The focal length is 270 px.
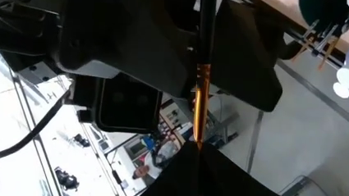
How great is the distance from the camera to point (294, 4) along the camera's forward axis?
0.523m

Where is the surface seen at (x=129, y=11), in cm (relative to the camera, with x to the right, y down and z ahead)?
(-1.9, -3.6, 11.3)

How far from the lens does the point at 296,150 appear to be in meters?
2.628

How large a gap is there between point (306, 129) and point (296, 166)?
737 mm

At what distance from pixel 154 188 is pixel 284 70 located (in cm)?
223.8

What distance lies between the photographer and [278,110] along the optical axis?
8.261ft

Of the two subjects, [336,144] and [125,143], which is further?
[125,143]

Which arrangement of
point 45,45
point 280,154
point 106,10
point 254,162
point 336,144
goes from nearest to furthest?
point 106,10
point 45,45
point 336,144
point 280,154
point 254,162

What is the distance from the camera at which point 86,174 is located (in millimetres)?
4060

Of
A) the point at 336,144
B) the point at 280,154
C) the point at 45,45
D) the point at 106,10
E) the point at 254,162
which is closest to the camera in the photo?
the point at 106,10

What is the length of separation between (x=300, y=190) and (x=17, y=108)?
380.9 cm

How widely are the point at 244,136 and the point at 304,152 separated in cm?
112.3

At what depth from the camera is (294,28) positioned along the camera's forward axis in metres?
0.548

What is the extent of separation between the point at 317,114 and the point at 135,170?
116.18 inches

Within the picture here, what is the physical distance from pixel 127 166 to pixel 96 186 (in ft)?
1.785

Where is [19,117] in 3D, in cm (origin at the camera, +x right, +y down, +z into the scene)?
(-218.4, 28.0, 374.6)

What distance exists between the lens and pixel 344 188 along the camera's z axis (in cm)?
222.0

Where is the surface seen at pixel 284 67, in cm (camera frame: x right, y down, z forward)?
(86.9, -23.8, 208.9)

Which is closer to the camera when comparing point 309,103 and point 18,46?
point 18,46

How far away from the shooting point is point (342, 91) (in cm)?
38.5

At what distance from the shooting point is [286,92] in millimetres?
2236

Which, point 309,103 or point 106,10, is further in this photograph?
point 309,103

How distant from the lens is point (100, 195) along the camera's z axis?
13.293 ft
